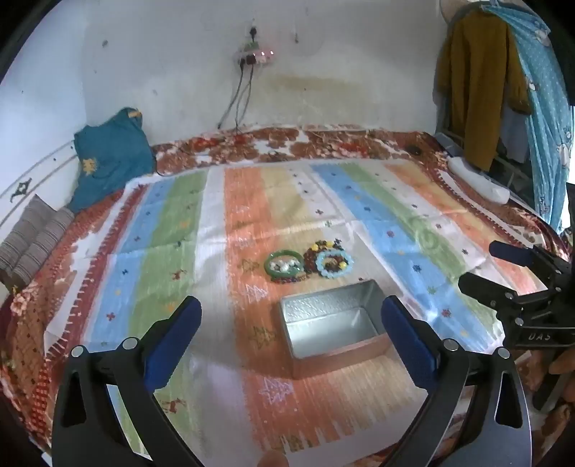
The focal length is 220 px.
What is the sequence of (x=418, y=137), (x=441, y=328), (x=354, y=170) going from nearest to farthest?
(x=441, y=328) → (x=354, y=170) → (x=418, y=137)

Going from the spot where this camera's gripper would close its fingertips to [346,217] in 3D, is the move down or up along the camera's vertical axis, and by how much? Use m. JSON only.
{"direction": "up", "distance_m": 0.083}

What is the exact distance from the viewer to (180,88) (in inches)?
31.13

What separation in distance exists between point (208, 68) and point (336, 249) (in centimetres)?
100.2

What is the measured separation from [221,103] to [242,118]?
5.26 inches

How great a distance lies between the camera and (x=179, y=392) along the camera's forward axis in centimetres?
20.5

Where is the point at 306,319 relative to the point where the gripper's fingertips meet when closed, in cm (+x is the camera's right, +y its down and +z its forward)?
(2.3, 8.7, 18.1)

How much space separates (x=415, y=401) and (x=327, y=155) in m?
0.923

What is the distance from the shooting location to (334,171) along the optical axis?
0.776 metres

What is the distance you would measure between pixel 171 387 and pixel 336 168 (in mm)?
822

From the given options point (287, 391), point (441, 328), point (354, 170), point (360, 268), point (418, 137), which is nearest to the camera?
point (287, 391)

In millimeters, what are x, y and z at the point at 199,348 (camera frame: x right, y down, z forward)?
(-129, 156, 262)

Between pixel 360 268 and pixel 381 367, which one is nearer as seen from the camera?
pixel 381 367

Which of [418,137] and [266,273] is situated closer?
[266,273]

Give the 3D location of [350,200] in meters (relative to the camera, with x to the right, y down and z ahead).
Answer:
(0.168, -0.104, 0.610)

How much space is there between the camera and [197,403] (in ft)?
0.647

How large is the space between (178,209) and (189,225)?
9.7 cm

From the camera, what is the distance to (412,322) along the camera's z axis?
81mm

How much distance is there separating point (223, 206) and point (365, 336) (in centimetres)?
45.5

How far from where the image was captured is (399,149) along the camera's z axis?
3.261ft

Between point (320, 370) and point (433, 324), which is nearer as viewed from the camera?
point (320, 370)

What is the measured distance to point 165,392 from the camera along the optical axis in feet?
0.660

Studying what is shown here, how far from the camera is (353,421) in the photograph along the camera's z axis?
7.29 inches

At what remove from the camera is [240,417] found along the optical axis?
190 millimetres

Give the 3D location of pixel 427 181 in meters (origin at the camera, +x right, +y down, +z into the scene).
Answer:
(0.574, -0.231, 0.782)

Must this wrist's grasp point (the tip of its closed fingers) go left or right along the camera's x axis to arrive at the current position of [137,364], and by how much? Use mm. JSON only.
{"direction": "left", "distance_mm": 53}

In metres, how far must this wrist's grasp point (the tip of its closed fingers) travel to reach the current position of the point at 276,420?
0.191
